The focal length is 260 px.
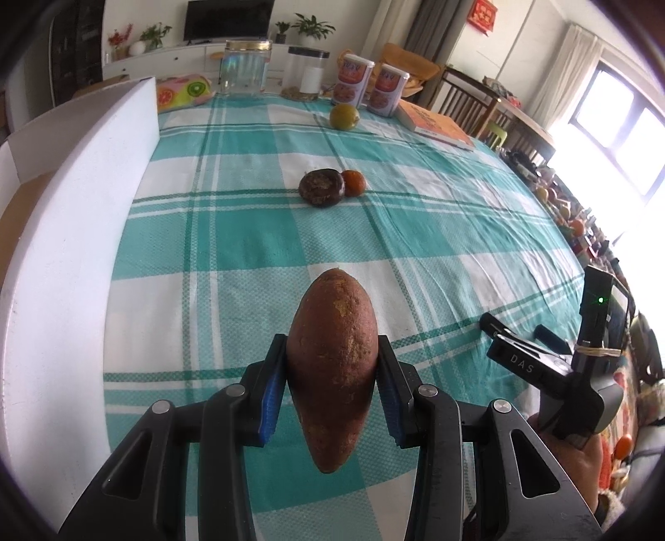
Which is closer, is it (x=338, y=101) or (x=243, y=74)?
(x=243, y=74)

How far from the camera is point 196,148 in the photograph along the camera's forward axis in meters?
0.268

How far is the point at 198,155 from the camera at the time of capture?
0.260 metres

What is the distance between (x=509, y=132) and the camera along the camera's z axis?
225.3 centimetres

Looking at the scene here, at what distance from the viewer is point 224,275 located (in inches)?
7.30

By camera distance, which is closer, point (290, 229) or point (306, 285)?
point (306, 285)

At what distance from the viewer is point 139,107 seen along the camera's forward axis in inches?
6.69

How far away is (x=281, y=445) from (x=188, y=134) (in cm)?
38.0

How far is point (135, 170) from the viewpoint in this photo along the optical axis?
199 millimetres

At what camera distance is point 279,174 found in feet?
0.886

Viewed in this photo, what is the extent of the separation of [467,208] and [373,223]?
0.634ft

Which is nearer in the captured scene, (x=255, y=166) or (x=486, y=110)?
(x=255, y=166)

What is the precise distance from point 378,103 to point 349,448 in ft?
1.932

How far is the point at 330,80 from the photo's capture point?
1.438 feet

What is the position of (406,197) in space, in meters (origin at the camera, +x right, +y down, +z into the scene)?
(0.097, -0.099, 0.303)

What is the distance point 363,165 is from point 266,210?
165 millimetres

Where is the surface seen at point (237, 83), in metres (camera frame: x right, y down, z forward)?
(-0.171, -0.360, 0.360)

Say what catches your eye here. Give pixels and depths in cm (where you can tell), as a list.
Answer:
- green-yellow pear (344, 116): 35.2 cm
- dark wrinkled fruit (322, 186): 24.4 cm
- white foam board (79, 217)
- checked green tablecloth (233, 232): 21.0 cm
- back stand glass jars (245, 67)
- orange book (437, 124): 49.8 cm
